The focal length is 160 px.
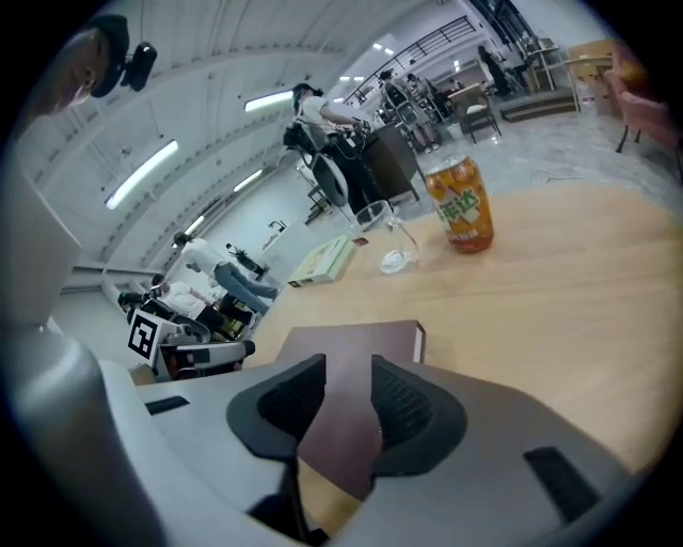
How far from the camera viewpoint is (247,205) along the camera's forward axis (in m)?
4.527

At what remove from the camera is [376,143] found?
119.8cm

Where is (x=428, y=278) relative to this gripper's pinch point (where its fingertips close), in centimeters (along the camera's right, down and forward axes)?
(11.8, -5.0, 9.8)

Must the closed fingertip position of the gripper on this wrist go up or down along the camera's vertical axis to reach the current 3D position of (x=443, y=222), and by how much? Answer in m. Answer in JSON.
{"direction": "up", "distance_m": 0.119}

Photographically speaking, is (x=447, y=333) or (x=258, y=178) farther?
(x=258, y=178)

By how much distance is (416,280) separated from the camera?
216mm

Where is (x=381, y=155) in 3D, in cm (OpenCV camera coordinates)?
(32.0, -111.0, 126.4)

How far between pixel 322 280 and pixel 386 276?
187mm

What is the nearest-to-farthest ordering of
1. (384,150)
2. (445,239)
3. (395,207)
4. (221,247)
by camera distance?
1. (445,239)
2. (384,150)
3. (395,207)
4. (221,247)

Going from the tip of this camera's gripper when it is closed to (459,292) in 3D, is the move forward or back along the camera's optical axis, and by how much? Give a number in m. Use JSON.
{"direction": "forward", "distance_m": 0.054}

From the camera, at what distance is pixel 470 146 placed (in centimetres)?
157.6

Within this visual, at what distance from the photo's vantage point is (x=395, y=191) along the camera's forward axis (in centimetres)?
149.6

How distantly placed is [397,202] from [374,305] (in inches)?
71.04

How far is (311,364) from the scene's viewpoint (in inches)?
3.52

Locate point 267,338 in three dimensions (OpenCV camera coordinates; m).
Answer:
(-0.228, 0.178, 0.420)

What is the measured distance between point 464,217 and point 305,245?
2985 millimetres

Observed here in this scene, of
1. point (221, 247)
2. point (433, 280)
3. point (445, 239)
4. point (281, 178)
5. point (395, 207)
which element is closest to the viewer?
point (433, 280)

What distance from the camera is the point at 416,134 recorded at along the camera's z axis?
2.475 m

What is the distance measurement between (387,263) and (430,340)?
0.159 m

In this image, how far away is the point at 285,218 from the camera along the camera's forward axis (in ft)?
16.958

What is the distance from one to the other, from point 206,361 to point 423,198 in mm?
1790

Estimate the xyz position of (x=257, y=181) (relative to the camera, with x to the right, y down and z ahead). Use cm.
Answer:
(-303.7, -324.7, 463.6)

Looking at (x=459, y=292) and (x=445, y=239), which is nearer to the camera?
(x=459, y=292)

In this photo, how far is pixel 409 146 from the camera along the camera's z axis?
1418mm

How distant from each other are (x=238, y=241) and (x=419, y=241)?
559.1 cm

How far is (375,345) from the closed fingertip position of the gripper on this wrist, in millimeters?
66

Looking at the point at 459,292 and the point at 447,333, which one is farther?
the point at 459,292
